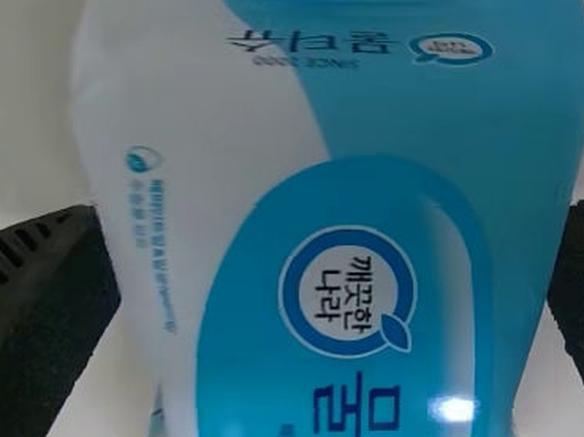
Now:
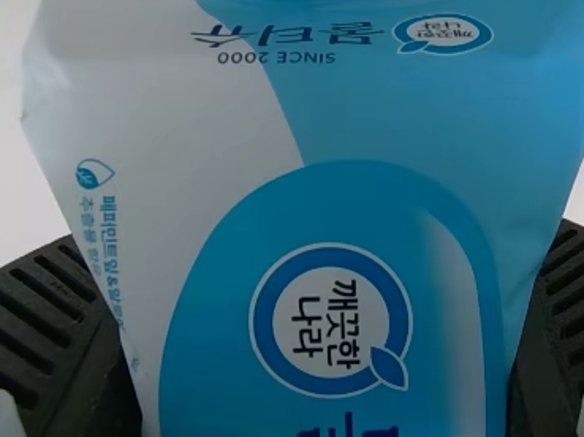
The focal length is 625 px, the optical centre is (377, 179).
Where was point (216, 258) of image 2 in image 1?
moved
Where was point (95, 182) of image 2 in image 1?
moved
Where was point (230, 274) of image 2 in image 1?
moved
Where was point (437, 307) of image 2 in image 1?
moved
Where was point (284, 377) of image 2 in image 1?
moved
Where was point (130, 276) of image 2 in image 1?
moved
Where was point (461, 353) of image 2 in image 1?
moved
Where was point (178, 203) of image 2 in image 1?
moved
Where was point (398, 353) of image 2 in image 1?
moved
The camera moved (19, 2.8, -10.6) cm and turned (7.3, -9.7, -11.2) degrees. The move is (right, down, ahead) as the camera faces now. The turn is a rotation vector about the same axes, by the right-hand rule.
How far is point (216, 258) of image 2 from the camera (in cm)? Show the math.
Match in image 1: it moved, so can't triangulate
Depth: about 7.8 cm
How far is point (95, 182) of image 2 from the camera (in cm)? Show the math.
Match in image 1: it moved, so can't triangulate
Depth: about 7.8 cm
